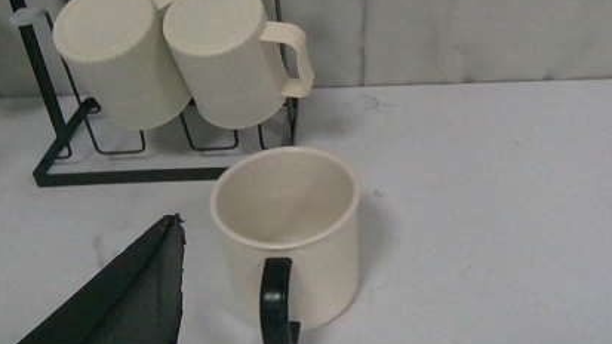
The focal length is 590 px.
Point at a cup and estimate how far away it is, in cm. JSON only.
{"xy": [285, 203], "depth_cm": 43.5}
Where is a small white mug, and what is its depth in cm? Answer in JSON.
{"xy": [107, 30], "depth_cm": 41.8}
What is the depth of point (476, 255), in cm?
43.3
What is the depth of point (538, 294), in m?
0.401
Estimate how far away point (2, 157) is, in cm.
54.8
